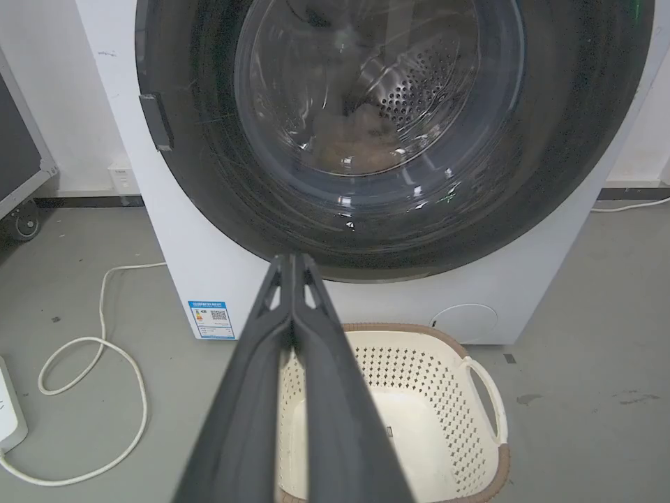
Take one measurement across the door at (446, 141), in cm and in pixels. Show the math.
Physical span ≈ 47.6 cm
Endpoints: (154, 141), (608, 141)
Apparent span = 608 − 154 = 454 px
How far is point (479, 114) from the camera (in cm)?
39.2
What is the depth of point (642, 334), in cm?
65.3
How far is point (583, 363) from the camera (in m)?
0.618
